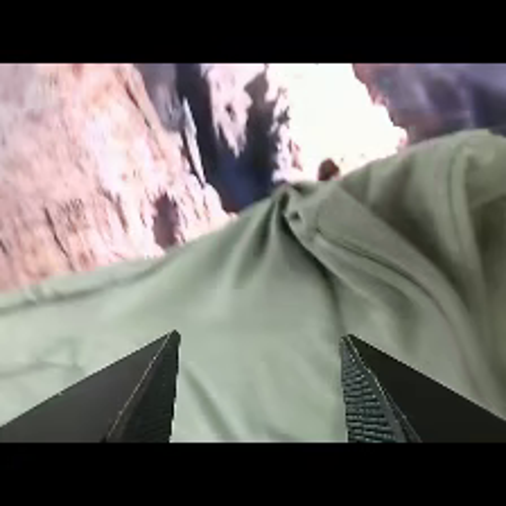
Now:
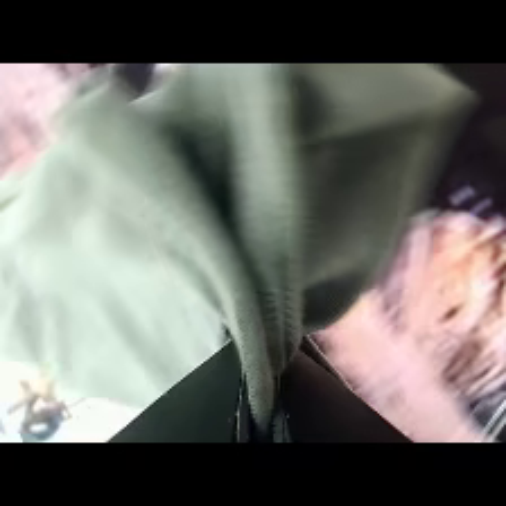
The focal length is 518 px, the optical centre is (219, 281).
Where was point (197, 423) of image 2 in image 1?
on the gripper
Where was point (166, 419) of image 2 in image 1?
on the gripper
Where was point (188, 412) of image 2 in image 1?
on the gripper
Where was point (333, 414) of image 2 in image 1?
on the gripper
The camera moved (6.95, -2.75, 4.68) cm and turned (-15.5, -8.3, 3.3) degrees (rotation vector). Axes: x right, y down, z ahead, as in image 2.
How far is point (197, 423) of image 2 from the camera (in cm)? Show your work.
Match in image 1: it moves with the camera, so can't triangulate
Estimated depth ≈ 11.1 cm
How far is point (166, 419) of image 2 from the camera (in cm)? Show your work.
Match in image 1: it moves with the camera, so can't triangulate
Estimated depth ≈ 11.2 cm
